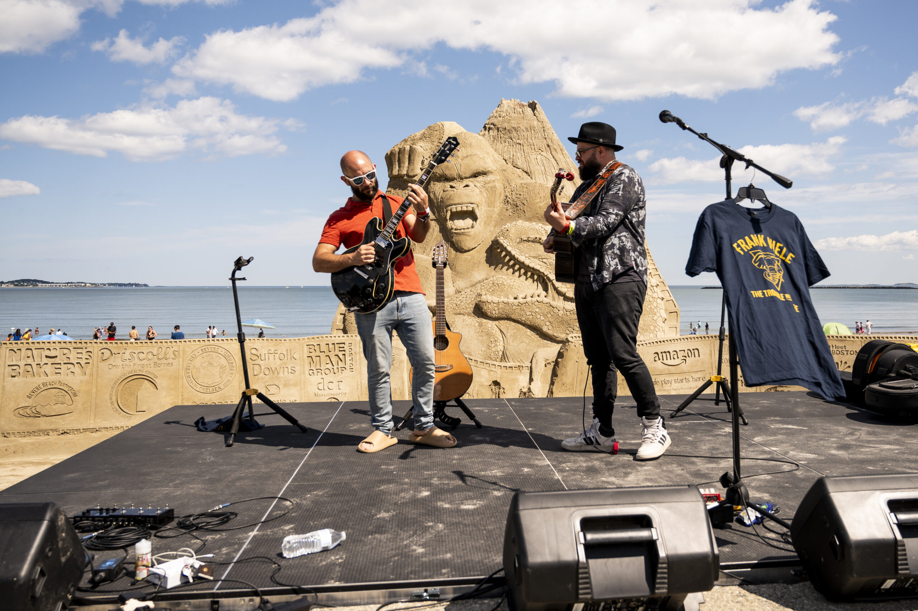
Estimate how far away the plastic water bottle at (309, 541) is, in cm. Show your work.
Opposite edges: (281, 548), (346, 535)
Real span ~ 26.3 cm
Span in pixels = sqrt((346 - 281)**2 + (548 - 535)**2) = 66 px
Focal length ~ 590 px
Depth = focal length * real span / span in pixels = 590 * 26.3 / 66 = 235.1 cm
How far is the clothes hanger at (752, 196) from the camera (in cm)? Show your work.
Opposite edges: (733, 199), (771, 205)
Real span ~ 18.4 cm
Span in pixels = sqrt((771 - 733)**2 + (205 - 199)**2) = 38 px
Depth = focal length * real span / span in pixels = 590 * 18.4 / 38 = 285.7 cm
